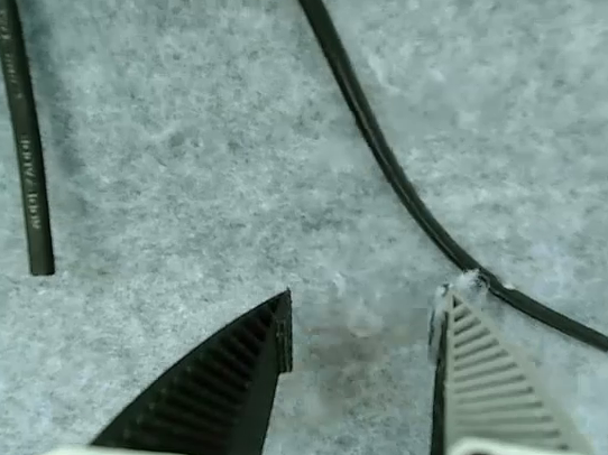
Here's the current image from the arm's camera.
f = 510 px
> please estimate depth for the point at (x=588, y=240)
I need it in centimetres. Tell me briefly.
I'd say 12.6 centimeters.
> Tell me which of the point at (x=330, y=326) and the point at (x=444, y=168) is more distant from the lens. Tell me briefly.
The point at (x=330, y=326), I'd say.
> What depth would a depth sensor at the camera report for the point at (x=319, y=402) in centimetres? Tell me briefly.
About 15.8 centimeters.
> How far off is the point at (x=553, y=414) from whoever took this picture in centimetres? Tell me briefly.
The point at (x=553, y=414) sits about 8.1 centimeters away.
